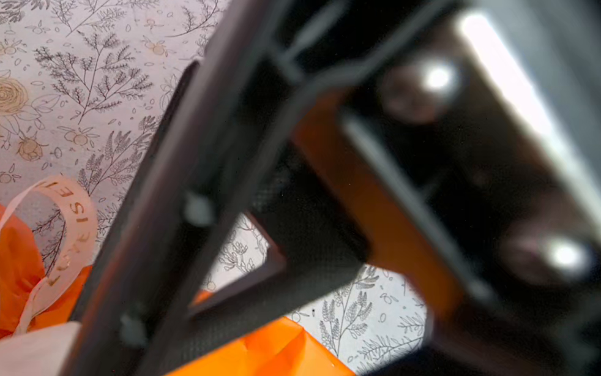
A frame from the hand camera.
lens-to-surface at <136, 39> distance: 38.1 cm
lens-to-surface at <10, 106> distance: 27.2 cm
lens-to-surface at <383, 331> distance: 33.1 cm
lens-to-surface at <70, 12> distance: 36.0 cm
lens-to-surface at <32, 62> distance: 30.5 cm
lens-to-surface at <590, 174> distance: 4.7 cm
camera range to the surface at <284, 312>: 11.0 cm
